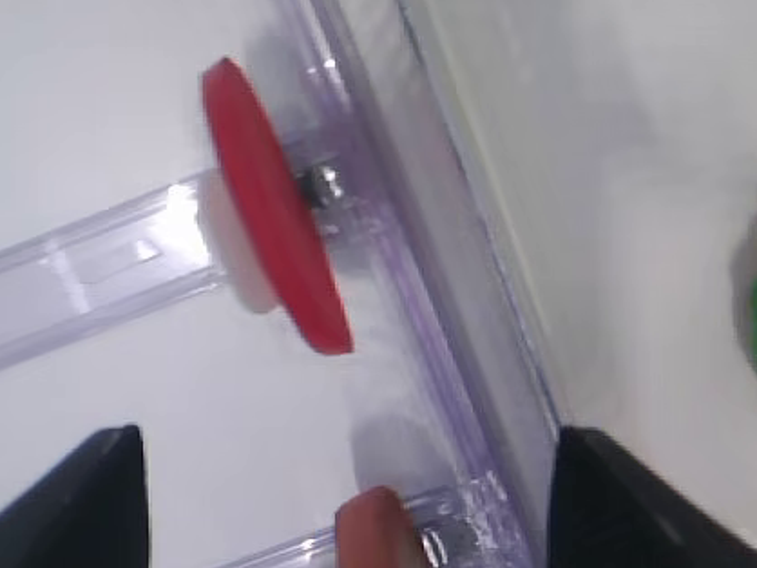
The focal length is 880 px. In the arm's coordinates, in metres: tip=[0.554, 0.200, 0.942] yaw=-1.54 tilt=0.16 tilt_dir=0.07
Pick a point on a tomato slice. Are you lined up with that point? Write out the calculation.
Tomato slice: pixel (277, 225)
Where the gripper would land: (346, 291)
Offset right in the image: about -0.014 m
Offset up in the image: about 0.019 m
Image right, in the arm's axes = (cos(yaw), sin(yaw)) = (cos(-1.54), sin(-1.54)) = (0.031, -1.000)
Image up, in the arm's axes = (-sin(yaw), cos(yaw)) = (1.000, 0.031)
Move = offset right * image right + offset up * image up = -0.014 * (0.031, -1.000) + 0.019 * (1.000, 0.031) = (0.019, 0.015) m
Target = tip + move = (0.554, 0.200) + (0.019, 0.015) = (0.573, 0.215) m
Distance to move = sqrt(0.019^2 + 0.015^2) = 0.024 m
Lined up (within 0.02 m)? 0.024 >= 0.02, so no
